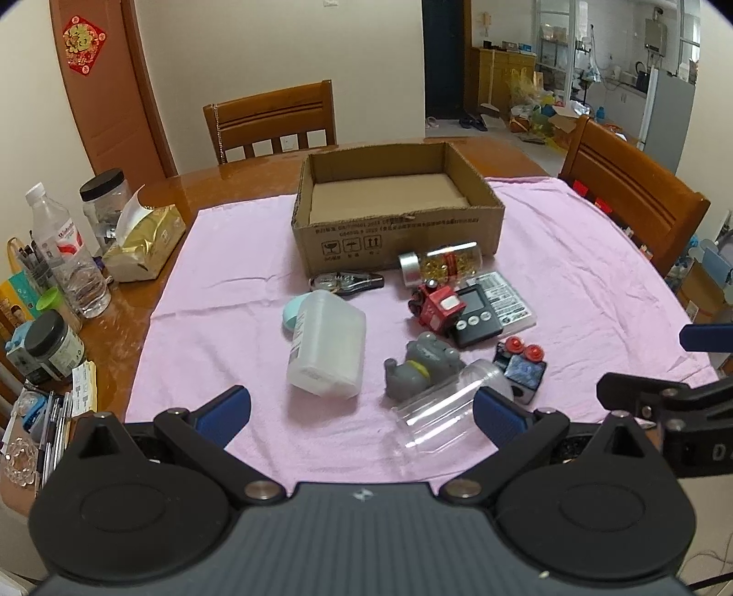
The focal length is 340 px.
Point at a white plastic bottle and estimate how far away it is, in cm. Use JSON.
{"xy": [329, 336], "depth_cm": 28.6}
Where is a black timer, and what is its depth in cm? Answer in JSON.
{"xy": [477, 323], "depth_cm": 33.0}
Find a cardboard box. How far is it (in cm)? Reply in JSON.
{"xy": [367, 206], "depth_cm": 49.7}
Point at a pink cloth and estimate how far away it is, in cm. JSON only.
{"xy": [607, 311], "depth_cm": 33.8}
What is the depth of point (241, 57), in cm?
154.6
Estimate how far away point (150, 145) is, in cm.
169.3
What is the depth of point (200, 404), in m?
0.30
